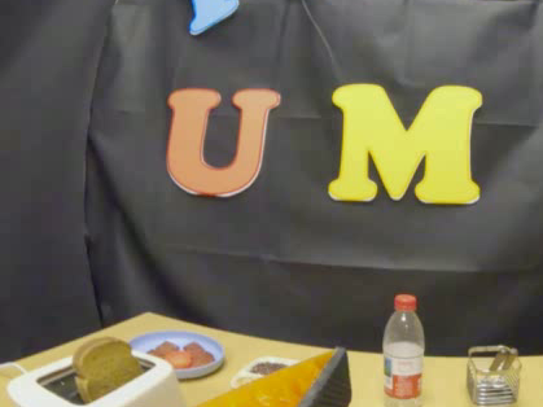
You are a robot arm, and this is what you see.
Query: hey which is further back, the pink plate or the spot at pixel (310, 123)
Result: Can't see any pink plate.
Query: Quick one: depth of the blue plate (cm)? Leave out the unit.
Result: 76.5
